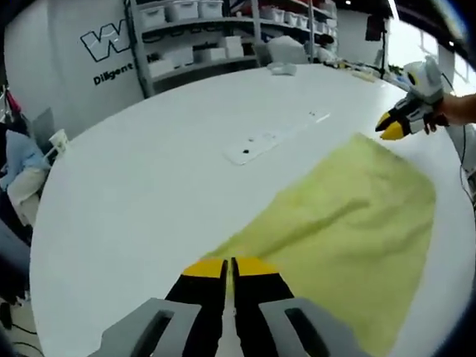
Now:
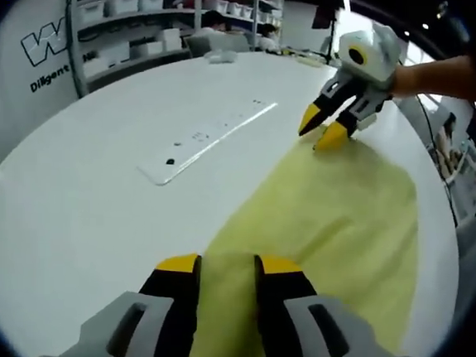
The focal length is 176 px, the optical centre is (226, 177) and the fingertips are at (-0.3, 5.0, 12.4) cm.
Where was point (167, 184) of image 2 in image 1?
[244, 165]
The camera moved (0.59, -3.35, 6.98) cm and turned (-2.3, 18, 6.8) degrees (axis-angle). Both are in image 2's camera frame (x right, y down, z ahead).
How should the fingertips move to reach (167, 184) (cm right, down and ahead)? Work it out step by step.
Match in image 1: (244, 165)
Lens distortion: small
With the camera's turn undone = (244, 165) rotated by (2.3, -18, -6.8) degrees = (186, 159)
Disparity in y = 159 - 184 = -25 px
Pixels from centre = 159 - 177 = -18 px
Depth = (focal length × move down - pixels from centre × move ahead) / disparity = (176 × (-3.35) - (-18) × 6.98) / (-25) = (-589.6 - (-125.64)) / (-25) = -463.96 / (-25) = 18.6 cm
Right of the camera ≈ -6.5 cm
Down from the camera ≈ 0.7 cm
From the fingertips = (right, down, depth) - fingertips = (-6.5, 0.7, 18.6) - (-0.3, 5.0, 12.4) = (-6.2, -4.3, 6.2) cm
If I closed now, would that point be between the fingertips? no
